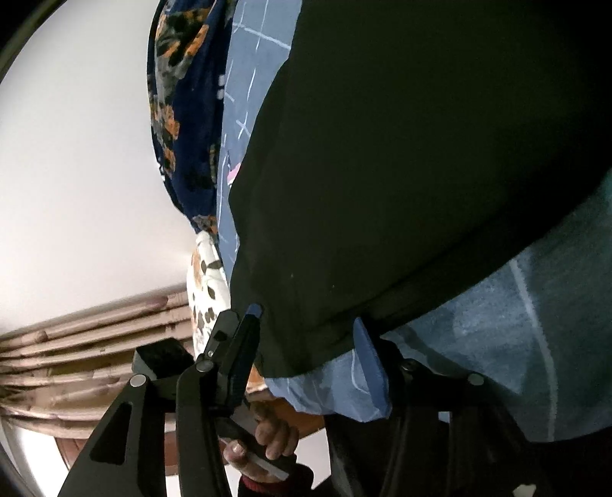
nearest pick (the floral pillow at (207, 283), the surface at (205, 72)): surface at (205, 72)
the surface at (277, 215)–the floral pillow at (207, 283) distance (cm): 67
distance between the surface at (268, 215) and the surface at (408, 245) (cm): 13
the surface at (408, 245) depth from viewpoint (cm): 8
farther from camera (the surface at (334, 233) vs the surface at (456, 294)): surface at (334, 233)
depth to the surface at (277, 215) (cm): 18
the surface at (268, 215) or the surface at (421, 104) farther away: surface at (268, 215)
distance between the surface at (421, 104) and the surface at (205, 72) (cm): 40
